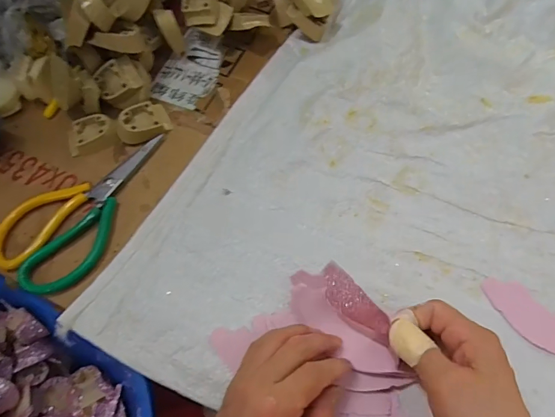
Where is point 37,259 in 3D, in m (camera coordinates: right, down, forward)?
(-0.225, 0.048, 0.386)

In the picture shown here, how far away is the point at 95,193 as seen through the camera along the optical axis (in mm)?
412

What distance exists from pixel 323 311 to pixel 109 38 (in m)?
0.353

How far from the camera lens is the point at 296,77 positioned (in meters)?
0.462

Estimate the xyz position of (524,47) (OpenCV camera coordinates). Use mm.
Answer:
(298, -195, 459)

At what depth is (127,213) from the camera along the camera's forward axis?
0.409m

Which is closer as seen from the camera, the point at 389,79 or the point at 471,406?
the point at 471,406

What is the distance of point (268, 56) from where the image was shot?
49.2 cm

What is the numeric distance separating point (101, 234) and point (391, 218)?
0.935 ft

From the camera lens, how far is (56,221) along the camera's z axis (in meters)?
0.404

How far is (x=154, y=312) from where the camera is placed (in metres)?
0.368

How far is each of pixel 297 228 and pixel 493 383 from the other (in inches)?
8.30

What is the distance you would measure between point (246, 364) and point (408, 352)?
4.82 inches

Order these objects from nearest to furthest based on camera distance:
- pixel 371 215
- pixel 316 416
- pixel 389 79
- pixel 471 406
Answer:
pixel 471 406 < pixel 316 416 < pixel 371 215 < pixel 389 79

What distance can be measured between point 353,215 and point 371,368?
0.146 metres

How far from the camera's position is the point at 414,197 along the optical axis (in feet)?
1.304

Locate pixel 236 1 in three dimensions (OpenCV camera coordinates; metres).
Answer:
(-0.050, -0.253, 0.483)

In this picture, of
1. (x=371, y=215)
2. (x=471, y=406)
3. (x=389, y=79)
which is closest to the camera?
(x=471, y=406)

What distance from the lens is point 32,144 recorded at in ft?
1.521

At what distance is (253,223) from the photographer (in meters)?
0.403

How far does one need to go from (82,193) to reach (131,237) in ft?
0.246

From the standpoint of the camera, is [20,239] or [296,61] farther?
[296,61]

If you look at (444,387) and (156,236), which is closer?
(444,387)
